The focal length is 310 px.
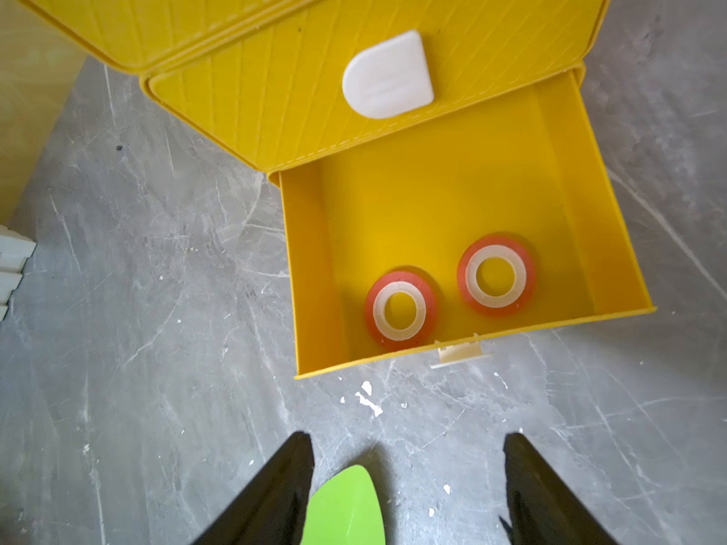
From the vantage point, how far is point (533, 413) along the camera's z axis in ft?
0.603

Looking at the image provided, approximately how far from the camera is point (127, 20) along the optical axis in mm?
110

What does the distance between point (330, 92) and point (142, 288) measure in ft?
0.931

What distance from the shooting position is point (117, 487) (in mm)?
291

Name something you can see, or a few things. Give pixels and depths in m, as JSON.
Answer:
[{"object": "green trowel", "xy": [346, 510], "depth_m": 0.203}]

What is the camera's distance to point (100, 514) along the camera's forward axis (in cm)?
29.2

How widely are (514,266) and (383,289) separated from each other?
0.095 metres

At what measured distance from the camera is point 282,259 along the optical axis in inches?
10.72

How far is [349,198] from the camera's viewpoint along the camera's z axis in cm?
25.7

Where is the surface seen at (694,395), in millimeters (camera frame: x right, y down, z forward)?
(191, 66, 155)

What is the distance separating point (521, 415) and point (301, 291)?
0.528 ft

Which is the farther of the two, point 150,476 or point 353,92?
point 150,476

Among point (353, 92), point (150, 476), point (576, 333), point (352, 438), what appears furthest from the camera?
point (150, 476)

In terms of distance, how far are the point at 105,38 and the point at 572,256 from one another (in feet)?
0.804

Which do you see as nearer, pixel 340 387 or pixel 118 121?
pixel 340 387

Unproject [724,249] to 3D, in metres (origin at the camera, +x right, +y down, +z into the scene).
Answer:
(0.217, -0.013, 0.160)

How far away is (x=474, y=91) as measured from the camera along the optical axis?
0.149 metres

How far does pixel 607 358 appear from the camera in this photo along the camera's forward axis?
17.4cm
